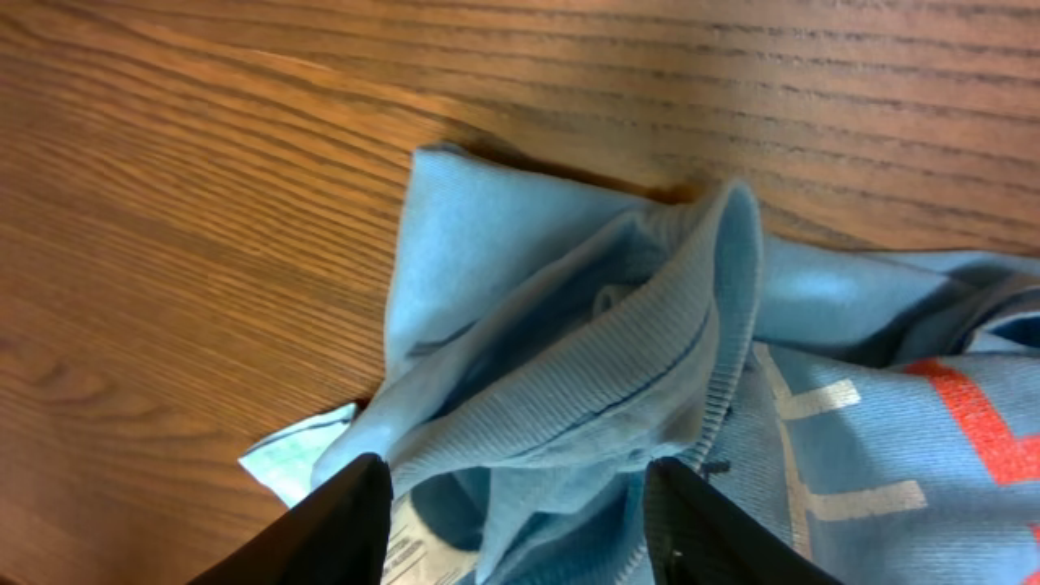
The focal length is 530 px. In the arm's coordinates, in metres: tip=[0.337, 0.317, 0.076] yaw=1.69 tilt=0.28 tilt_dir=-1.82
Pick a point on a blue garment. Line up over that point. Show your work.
Blue garment: pixel (619, 332)
Spot straight below the gripper: (537, 429)
Error right in the picture ≈ 0.014 m
Error up in the picture ≈ 0.019 m
Picture right, in the arm's axes = (cos(yaw), sin(yaw)) = (cos(1.69), sin(1.69)) = (-0.119, 0.993)
Picture up, in the arm's axes = (-sin(yaw), cos(yaw)) = (-0.993, -0.119)
Move = error right · picture right + error up · picture up = 0.014 · (-0.119, 0.993) + 0.019 · (-0.993, -0.119) = (-0.021, 0.012) m
Goal = tip + move = (0.337, 0.317) + (-0.021, 0.012) = (0.316, 0.329) m
Distance to move = √((-0.021)² + 0.012²) = 0.024 m
Lined up to begin with (within 0.02 m)? 0.024 ≥ 0.02, so no
